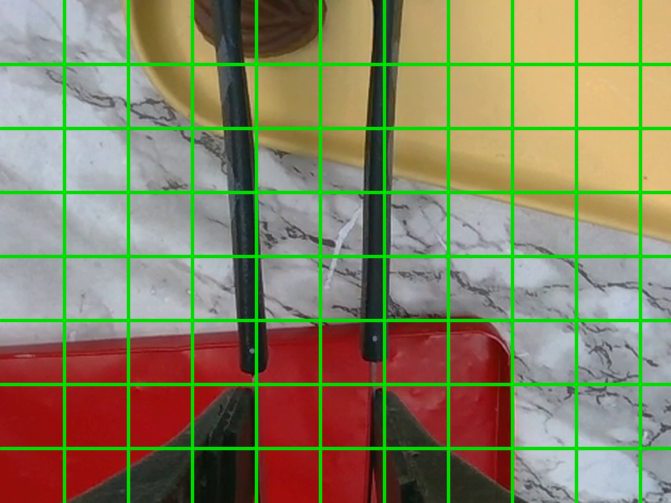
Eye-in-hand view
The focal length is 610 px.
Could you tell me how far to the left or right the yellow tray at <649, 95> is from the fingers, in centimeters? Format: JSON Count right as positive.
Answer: {"right_cm": 9.9}
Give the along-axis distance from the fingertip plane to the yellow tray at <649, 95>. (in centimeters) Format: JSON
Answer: {"estimate_cm": 8.6}
